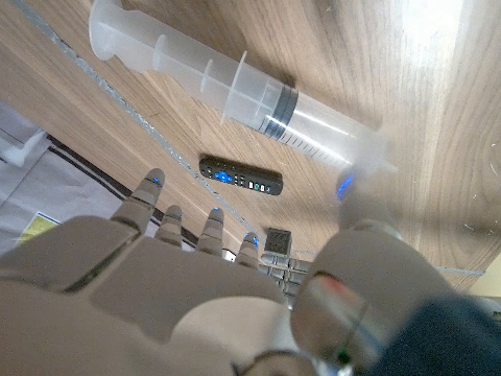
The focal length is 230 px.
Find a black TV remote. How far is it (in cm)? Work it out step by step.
Position in the image: (246, 177)
Endpoints: (199, 165), (281, 185)
Size in pixels = sqrt((281 - 199)**2 + (185 - 165)**2) = 84 px
Physical size ~ 13.0 cm
Distance from the camera = focal length * physical size / size in pixels = 230 * 13.0 / 84 = 35.6 cm
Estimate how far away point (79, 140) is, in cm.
44.6
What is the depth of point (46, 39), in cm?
26.4
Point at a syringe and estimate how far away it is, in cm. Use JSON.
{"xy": [223, 83], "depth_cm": 20.2}
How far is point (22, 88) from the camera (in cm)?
35.5
